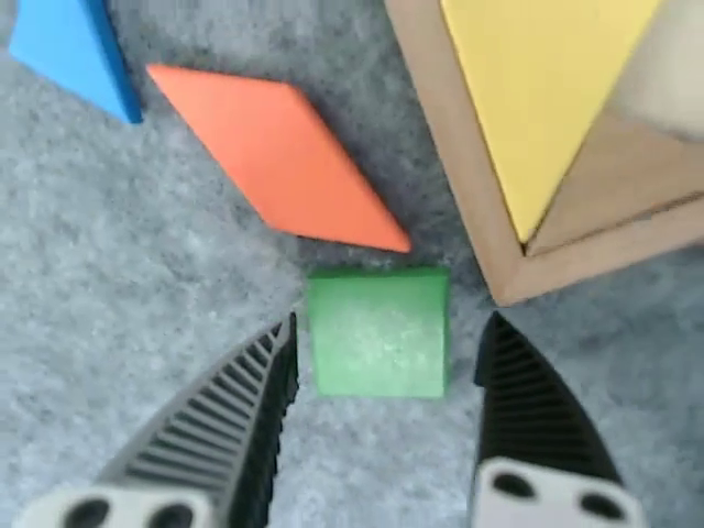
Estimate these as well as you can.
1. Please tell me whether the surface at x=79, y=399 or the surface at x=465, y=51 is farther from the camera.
The surface at x=79, y=399
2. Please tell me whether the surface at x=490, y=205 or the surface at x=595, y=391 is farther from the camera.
The surface at x=595, y=391
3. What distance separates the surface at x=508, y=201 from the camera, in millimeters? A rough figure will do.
About 113 mm
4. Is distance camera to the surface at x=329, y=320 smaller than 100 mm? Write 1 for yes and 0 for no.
0
